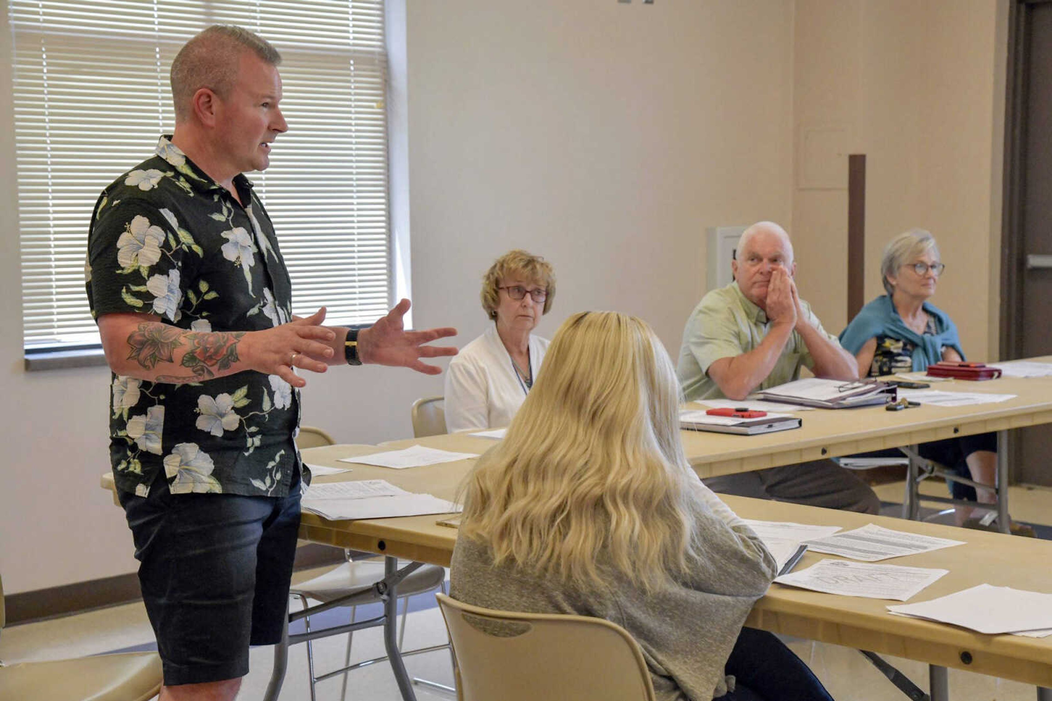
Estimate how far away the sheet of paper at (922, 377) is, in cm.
437.1
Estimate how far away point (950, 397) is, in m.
3.828
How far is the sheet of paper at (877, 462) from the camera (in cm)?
426.6
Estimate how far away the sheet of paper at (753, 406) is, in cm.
374.6
